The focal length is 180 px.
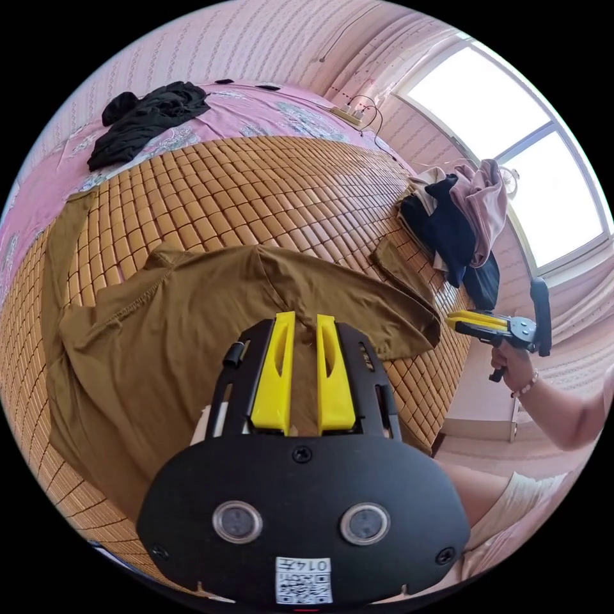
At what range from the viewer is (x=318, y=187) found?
397mm

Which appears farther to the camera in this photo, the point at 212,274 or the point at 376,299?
the point at 376,299

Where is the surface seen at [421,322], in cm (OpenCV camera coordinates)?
(27.7, 2.5, 39.9)

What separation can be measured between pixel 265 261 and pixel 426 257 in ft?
1.815

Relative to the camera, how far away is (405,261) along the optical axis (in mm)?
458

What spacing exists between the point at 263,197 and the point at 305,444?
1.318 feet

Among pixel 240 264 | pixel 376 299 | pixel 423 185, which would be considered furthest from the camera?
pixel 423 185

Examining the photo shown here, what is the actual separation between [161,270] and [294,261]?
0.708 ft

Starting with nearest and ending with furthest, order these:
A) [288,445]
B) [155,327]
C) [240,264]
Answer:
[288,445], [155,327], [240,264]

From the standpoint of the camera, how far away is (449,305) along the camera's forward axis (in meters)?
0.528

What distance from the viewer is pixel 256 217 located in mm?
303

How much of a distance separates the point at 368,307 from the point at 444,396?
0.381 metres

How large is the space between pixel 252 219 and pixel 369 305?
0.919ft

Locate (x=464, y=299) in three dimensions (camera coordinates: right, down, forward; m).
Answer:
(0.679, -0.058, 0.622)

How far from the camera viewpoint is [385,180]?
0.600 metres

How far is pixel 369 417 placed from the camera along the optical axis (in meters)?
0.061

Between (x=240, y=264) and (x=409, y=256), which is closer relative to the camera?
(x=240, y=264)

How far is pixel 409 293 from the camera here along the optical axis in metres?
0.411

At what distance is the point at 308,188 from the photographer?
38.2 centimetres

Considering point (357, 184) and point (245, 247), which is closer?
point (245, 247)

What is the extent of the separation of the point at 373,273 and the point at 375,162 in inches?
26.89

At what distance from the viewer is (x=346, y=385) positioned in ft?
0.243

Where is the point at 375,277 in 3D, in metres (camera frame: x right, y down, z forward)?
(0.147, -0.081, 0.389)
